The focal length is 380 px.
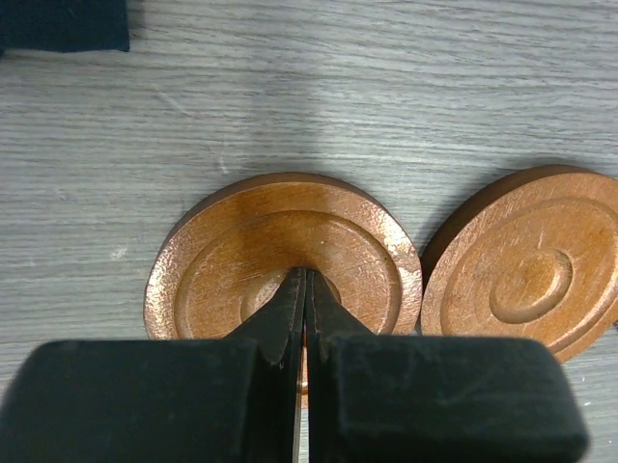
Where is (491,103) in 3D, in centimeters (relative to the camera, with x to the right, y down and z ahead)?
(6.7, -4.7, 13.7)

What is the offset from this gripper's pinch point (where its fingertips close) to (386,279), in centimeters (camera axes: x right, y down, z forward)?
(3.3, 0.2, 0.2)

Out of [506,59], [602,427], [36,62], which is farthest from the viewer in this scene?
[602,427]

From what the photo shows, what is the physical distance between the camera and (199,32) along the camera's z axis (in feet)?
0.37

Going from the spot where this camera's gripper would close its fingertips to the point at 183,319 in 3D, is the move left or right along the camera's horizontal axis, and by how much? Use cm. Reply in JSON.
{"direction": "left", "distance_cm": 4.5}

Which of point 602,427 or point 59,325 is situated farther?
point 602,427

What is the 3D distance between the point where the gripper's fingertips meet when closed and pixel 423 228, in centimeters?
5.3

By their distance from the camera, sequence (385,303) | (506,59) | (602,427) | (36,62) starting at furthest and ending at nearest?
1. (602,427)
2. (385,303)
3. (506,59)
4. (36,62)

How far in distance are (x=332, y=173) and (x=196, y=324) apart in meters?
0.08

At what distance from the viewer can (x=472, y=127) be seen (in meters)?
0.14

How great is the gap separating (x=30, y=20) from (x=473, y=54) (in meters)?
0.14

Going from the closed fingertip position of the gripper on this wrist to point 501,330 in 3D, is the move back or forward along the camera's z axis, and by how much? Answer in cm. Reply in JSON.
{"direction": "forward", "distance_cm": 2.5}

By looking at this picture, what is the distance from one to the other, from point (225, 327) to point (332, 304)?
6.2cm

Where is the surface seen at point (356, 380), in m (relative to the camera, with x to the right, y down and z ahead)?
(0.004, 0.013, 0.033)

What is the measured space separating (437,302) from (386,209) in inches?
1.92

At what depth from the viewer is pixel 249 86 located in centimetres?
12.1

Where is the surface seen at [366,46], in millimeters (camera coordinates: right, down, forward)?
(18, -60, 122)

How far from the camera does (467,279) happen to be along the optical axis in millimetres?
158

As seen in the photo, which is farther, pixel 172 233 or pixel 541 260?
pixel 541 260

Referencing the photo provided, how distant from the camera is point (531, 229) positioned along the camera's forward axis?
153mm

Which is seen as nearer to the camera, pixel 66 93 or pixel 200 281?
pixel 66 93

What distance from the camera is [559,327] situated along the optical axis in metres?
0.18

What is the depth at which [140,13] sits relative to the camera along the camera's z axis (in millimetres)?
108

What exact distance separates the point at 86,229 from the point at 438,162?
0.13 m

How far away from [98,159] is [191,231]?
3.8 centimetres

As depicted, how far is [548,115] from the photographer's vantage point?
142mm

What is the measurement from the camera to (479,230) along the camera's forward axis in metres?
0.15
